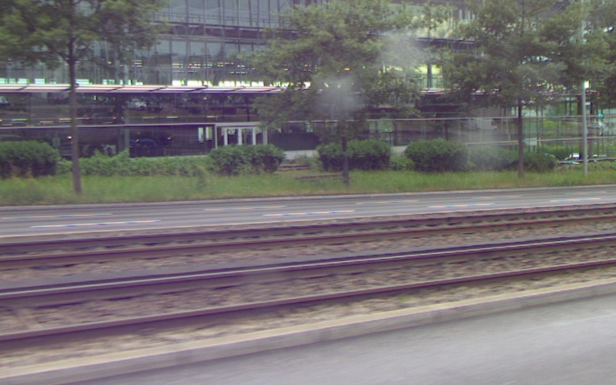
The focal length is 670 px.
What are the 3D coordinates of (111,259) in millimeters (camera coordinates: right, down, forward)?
(-2523, 837, 8441)

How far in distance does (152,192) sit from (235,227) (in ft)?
37.9

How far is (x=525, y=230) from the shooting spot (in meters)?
12.7

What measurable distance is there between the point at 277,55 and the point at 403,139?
15836 millimetres

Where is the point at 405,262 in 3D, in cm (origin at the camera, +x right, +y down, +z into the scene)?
(128, 89, 943)

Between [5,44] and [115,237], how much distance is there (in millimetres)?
10874

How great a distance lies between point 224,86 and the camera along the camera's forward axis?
40532mm

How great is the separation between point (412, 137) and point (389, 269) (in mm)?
32941

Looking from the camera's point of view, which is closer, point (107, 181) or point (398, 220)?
point (398, 220)

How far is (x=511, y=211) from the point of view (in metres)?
16.6

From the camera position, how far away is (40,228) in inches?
475

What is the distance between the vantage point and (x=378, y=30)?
28.6m

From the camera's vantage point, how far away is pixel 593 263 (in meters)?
9.31

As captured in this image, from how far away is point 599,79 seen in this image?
1628 inches

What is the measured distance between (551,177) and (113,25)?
82.0ft

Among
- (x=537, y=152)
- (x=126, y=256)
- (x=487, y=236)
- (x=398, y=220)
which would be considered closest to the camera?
(x=126, y=256)

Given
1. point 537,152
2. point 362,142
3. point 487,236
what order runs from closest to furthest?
1. point 487,236
2. point 362,142
3. point 537,152

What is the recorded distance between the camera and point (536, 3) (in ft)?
115

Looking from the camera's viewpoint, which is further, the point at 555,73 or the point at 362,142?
the point at 362,142

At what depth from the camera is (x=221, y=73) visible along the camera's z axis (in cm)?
4041

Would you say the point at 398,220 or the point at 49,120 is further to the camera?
the point at 49,120

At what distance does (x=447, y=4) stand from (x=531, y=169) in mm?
15066

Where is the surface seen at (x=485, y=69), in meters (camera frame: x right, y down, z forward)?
(8.74, -5.96, 34.76)
